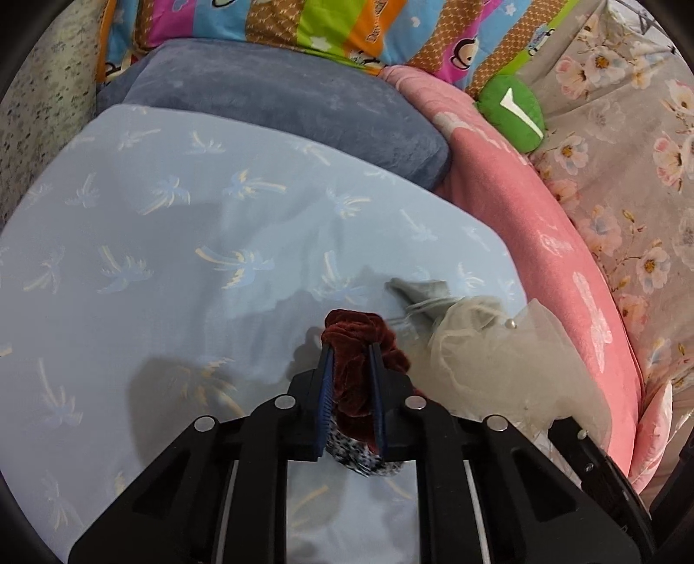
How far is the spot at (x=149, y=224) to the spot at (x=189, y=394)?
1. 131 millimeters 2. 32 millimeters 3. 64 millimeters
1.
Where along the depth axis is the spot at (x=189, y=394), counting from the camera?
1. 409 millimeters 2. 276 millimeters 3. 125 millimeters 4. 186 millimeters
3.
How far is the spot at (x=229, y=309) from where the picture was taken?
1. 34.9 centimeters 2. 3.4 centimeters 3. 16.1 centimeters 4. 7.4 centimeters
3.
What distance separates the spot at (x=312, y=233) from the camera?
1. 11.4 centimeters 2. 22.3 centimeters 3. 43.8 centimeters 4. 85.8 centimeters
2.
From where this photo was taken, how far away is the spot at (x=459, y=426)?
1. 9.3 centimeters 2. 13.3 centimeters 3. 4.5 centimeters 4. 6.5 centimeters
4.
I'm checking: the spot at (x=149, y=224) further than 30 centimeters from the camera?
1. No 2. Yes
1.
